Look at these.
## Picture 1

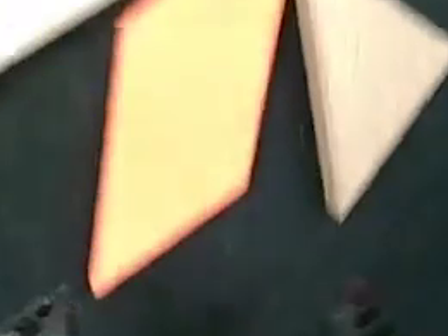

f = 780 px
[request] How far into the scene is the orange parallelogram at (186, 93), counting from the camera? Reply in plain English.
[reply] It's roughly 14.0 centimetres from the lens.
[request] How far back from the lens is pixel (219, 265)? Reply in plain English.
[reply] Pixel (219, 265) sits about 15.4 centimetres away.
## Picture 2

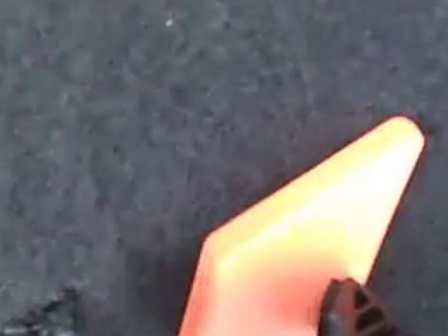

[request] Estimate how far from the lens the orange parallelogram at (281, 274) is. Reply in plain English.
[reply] It's roughly 12.1 centimetres from the lens.
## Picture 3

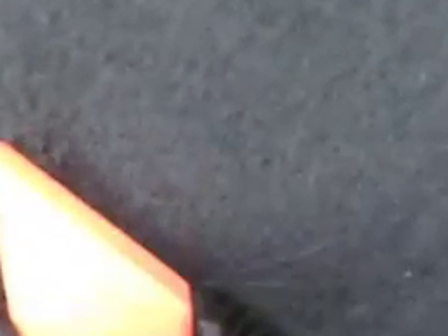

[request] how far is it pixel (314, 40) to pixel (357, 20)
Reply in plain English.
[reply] Around 0.6 centimetres, point to point.
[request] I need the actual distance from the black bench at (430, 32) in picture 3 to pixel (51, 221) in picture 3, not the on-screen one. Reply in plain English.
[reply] About 5.4 centimetres, straight-line.
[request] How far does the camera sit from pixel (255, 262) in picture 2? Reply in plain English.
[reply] Pixel (255, 262) in picture 2 sits about 11.8 centimetres away.
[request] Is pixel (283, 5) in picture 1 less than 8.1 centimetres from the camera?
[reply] No
